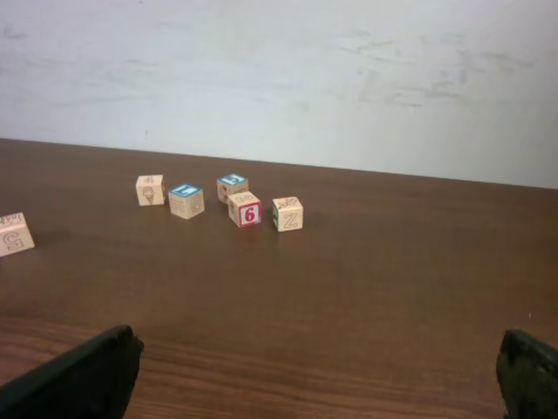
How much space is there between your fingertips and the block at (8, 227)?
Something like 0.421 m.
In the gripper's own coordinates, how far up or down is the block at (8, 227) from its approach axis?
Shift 0.104 m down.
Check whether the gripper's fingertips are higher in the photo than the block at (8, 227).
No.
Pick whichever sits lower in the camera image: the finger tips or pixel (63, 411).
Pixel (63, 411) is lower in the camera image.
